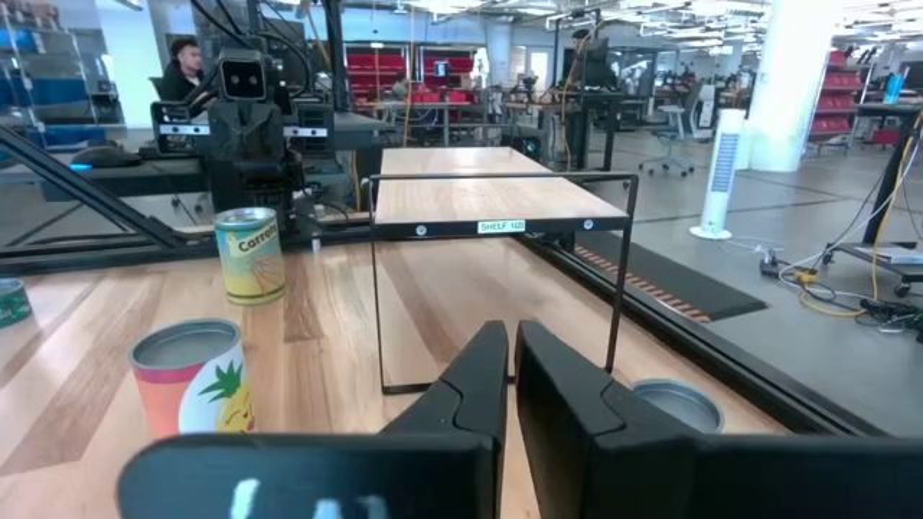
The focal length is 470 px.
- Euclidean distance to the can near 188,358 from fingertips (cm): 27.5
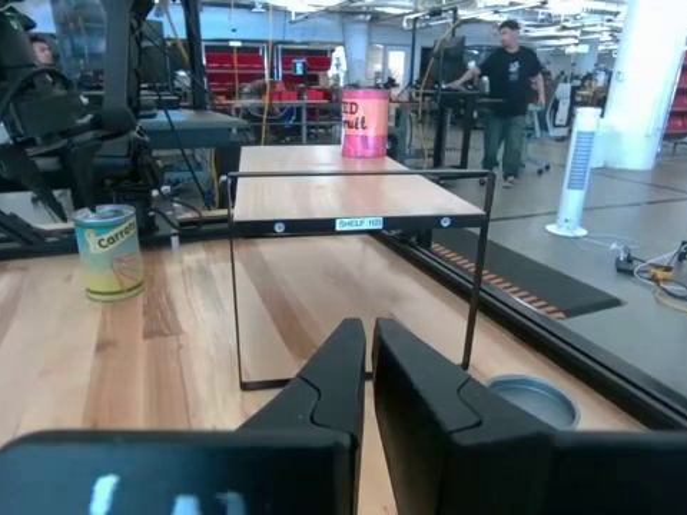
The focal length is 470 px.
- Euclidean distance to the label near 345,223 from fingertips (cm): 24.5
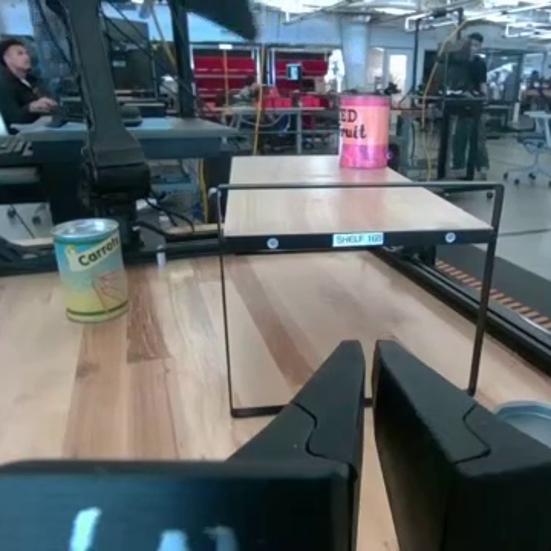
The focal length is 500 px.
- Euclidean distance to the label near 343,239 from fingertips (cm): 24.5
